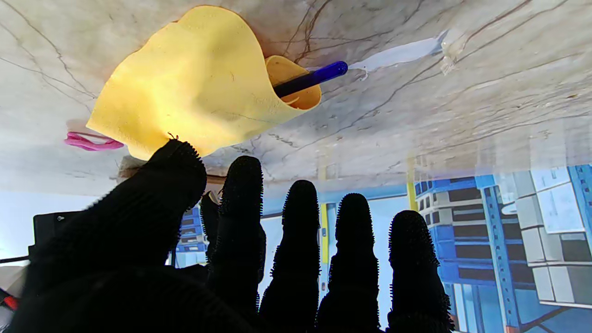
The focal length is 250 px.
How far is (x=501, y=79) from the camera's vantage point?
13.0 centimetres

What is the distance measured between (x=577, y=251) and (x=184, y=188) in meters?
0.458

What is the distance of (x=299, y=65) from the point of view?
119 millimetres

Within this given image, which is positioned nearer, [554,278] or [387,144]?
[387,144]

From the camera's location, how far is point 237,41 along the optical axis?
100mm

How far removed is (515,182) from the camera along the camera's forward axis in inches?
14.31

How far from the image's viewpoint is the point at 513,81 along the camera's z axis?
13.1 cm

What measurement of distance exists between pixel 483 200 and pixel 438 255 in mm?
110

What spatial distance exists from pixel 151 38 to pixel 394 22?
3.78 inches

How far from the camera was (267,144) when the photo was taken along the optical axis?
24.4 centimetres

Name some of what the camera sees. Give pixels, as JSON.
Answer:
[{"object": "pink elastic band", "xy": [88, 142]}, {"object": "blue glass rod", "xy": [309, 78]}]

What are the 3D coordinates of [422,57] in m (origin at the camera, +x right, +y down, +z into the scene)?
(0.060, -0.053, 0.113)

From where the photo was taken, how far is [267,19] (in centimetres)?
9.3

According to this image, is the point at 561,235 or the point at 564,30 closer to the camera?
the point at 564,30

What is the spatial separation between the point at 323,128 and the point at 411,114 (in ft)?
0.207

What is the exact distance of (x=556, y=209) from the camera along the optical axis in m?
0.326

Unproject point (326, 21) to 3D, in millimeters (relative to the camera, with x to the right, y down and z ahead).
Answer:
(14, -57, 94)

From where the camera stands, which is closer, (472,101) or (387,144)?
(472,101)
